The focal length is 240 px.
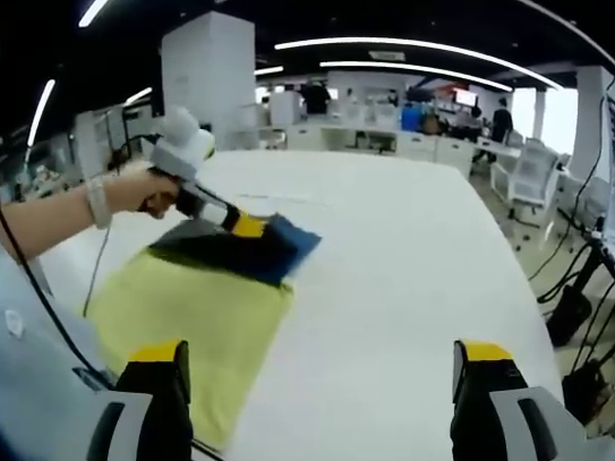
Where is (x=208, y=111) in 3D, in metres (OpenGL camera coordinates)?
(-1.272, 1.524, -2.630)

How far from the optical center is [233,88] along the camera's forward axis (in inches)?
110.67

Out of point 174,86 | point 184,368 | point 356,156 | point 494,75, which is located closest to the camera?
point 184,368

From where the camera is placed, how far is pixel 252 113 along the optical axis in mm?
2569

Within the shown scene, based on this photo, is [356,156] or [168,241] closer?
[168,241]

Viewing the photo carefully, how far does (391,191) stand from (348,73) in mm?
6697

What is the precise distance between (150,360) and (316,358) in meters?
0.202

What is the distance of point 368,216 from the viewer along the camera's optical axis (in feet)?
1.735

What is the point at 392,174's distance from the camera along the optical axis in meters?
0.801

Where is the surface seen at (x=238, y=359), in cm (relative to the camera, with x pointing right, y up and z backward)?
(-8.1, -14.6, -23.8)

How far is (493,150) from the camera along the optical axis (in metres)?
1.796

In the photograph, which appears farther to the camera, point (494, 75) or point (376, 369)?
point (494, 75)

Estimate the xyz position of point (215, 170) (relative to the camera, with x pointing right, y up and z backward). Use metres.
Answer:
(-0.401, 0.263, -0.976)

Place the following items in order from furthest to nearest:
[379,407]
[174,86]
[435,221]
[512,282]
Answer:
[174,86] > [435,221] > [512,282] > [379,407]

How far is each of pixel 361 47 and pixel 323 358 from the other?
21.613 ft

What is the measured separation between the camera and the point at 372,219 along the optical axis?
52.0 centimetres

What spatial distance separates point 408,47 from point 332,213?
606.7cm

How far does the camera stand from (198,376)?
8.44 inches

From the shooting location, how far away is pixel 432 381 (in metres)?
0.194

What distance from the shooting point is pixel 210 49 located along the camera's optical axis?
2.199 m

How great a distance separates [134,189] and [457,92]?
5.450 meters

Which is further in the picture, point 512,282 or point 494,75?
point 494,75

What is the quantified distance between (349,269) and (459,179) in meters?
0.707
